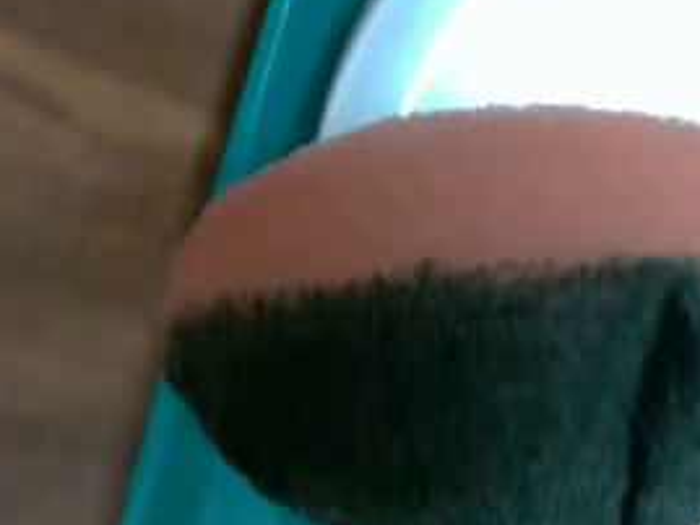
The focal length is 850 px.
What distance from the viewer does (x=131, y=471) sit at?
18.7 cm

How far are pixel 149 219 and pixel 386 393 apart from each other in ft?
0.43

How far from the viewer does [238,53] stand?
179 millimetres

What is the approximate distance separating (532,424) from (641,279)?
1.3cm

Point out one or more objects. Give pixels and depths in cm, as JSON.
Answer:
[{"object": "orange-and-dark-green sponge", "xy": [519, 362], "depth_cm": 5.6}]

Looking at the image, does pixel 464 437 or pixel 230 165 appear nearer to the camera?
pixel 464 437

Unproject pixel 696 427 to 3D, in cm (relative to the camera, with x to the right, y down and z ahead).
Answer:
(2.5, 1.2, 5.8)

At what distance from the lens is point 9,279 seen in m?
0.18

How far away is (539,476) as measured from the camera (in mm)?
59

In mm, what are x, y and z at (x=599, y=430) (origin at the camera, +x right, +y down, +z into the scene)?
(18, 12, 58)

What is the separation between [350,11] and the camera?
178mm

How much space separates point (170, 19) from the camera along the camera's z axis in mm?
178

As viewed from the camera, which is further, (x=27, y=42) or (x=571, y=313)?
(x=27, y=42)

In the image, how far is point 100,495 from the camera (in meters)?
0.19

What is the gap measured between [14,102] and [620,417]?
0.494 ft

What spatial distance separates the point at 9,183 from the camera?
0.588 ft

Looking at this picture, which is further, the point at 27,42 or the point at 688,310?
the point at 27,42
